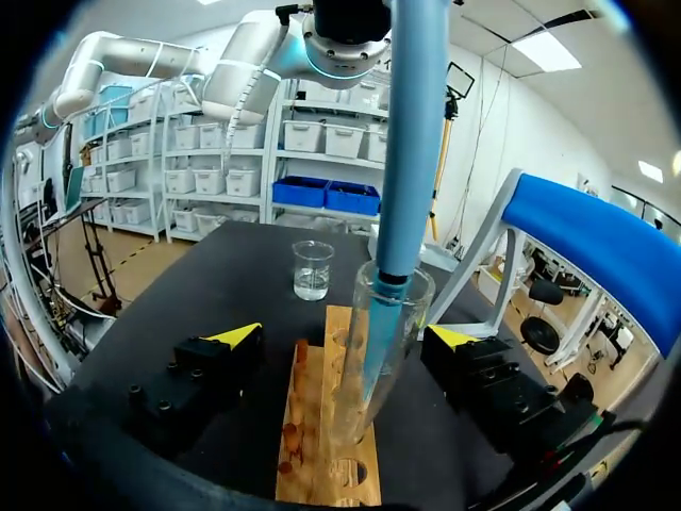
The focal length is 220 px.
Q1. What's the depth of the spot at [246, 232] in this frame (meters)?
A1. 0.574 m

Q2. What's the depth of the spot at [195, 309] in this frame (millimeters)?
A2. 284 mm

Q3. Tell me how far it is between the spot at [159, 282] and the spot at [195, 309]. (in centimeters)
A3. 12.1 cm

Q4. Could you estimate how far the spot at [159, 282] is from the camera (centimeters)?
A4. 30.9 cm

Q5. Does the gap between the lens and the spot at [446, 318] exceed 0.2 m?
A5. Yes

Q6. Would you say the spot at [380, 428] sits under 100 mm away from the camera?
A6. No

